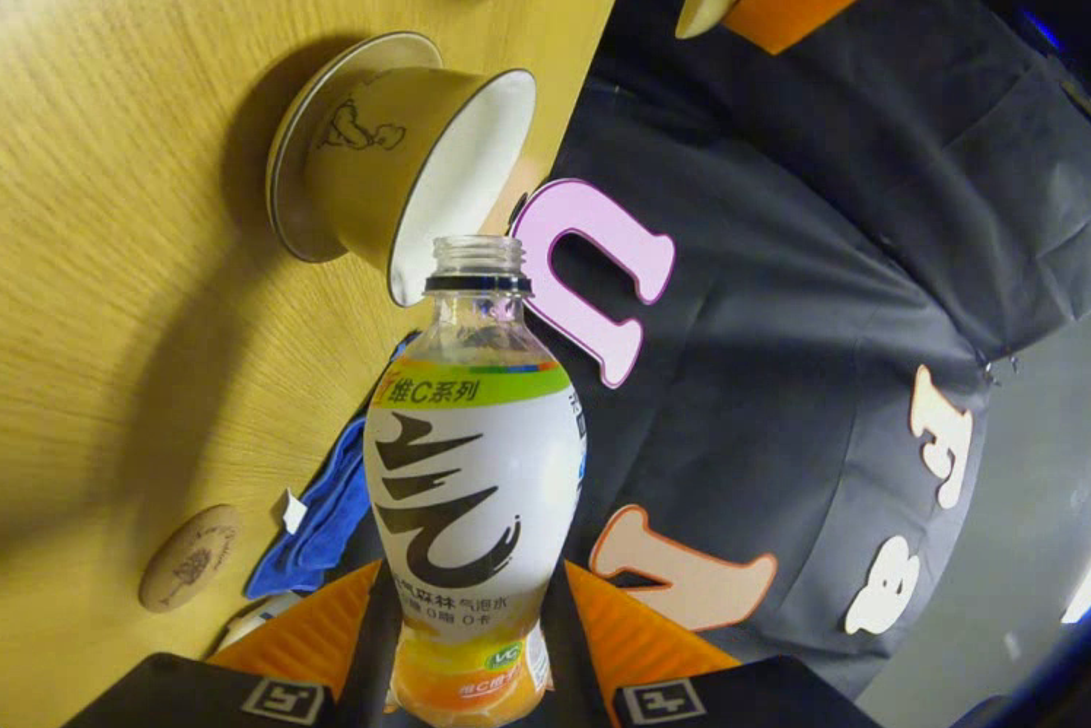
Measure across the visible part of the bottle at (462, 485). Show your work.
Real span ≈ 4.8 cm
Edge pixels: (368, 485), (578, 485)
Span in the image = 578 − 368 = 210 px
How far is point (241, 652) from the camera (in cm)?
7.4
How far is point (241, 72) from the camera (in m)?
0.078
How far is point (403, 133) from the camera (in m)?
0.089
